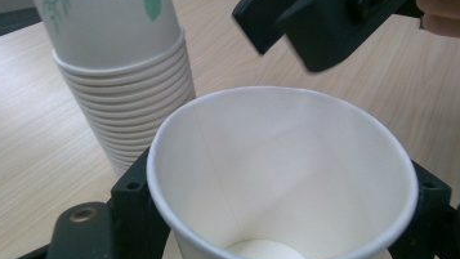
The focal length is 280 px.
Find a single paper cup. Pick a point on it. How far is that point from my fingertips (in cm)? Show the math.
Where the fingertips would meet: pixel (263, 156), depth ≈ 11.4 cm
Single paper cup: pixel (282, 190), depth ≈ 10.7 cm
Ahead = object depth - fingertip depth = 10.7 - 11.4 = -0.7 cm
Right of the fingertips ≈ 0.7 cm
Down from the fingertips ≈ 1.2 cm
Total distance = sqrt(ahead^2 + right^2 + down^2) = sqrt((-0.7)^2 + 0.7^2 + 1.2^2) = 1.6 cm
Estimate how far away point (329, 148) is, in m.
0.090
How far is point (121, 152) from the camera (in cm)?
17.8
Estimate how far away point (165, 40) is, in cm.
14.5
